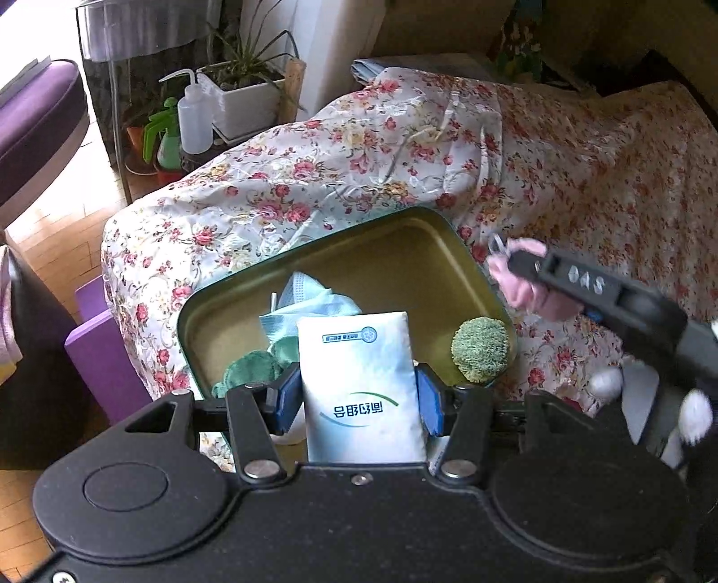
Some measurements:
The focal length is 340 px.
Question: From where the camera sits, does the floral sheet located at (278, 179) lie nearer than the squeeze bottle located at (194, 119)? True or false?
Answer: true

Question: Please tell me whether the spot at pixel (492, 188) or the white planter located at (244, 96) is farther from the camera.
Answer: the white planter located at (244, 96)

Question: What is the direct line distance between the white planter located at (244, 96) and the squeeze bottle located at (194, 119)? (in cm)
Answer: about 9.7 cm

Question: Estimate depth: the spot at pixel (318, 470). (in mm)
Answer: about 61 mm

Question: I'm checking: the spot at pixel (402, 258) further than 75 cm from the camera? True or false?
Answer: false

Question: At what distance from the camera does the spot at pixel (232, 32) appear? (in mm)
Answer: about 552 mm

